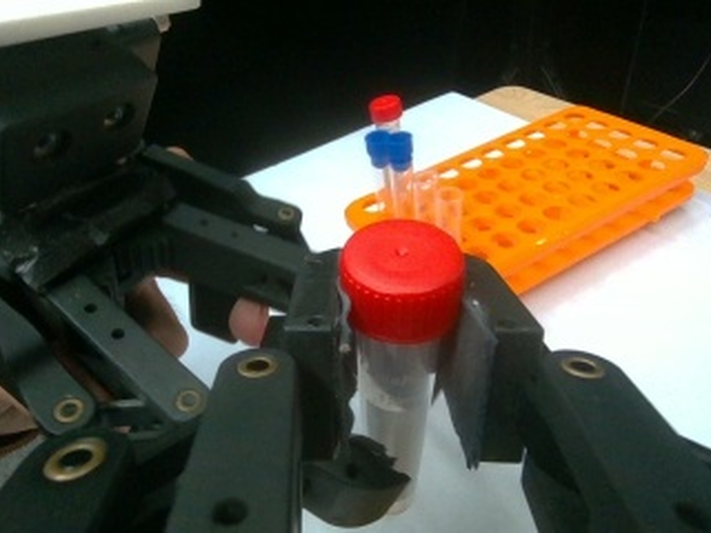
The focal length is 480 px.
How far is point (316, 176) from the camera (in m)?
0.50
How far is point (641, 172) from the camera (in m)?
0.34
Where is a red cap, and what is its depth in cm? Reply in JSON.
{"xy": [401, 269], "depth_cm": 8.6}
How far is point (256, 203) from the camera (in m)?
0.15
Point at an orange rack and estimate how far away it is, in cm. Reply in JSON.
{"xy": [581, 176], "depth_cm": 34.9}
